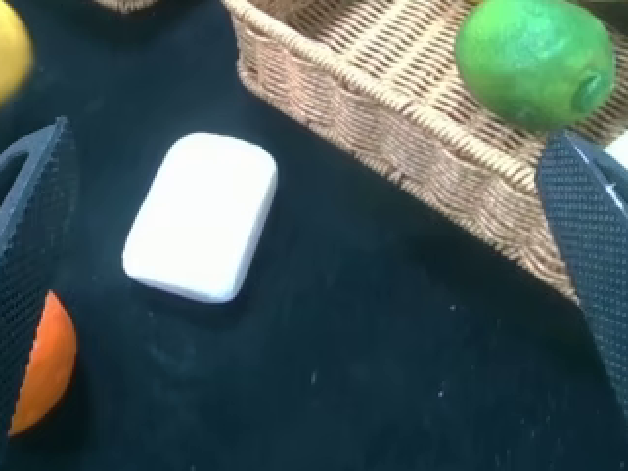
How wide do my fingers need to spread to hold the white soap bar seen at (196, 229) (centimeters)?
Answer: 6.1 centimeters
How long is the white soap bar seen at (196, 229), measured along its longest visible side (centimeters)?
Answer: 8.7 centimeters
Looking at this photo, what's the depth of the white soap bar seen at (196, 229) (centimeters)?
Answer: 31.5 centimeters
